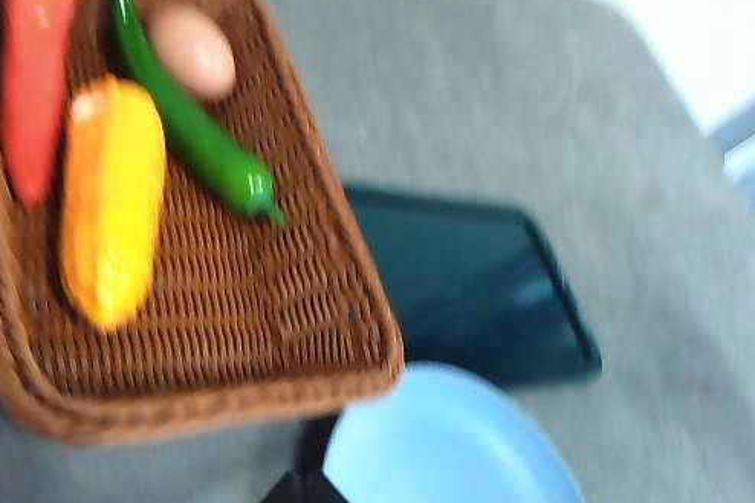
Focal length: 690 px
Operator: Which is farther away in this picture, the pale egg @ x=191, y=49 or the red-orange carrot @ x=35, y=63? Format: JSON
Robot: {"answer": "pale egg"}
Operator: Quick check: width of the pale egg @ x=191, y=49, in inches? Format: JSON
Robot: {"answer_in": 1.6}
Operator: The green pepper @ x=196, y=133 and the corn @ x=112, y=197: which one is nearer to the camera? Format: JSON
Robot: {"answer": "corn"}
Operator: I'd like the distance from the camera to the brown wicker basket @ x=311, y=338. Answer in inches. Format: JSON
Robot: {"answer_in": 14.6}
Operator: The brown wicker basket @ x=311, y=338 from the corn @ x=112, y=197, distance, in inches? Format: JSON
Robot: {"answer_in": 5.0}
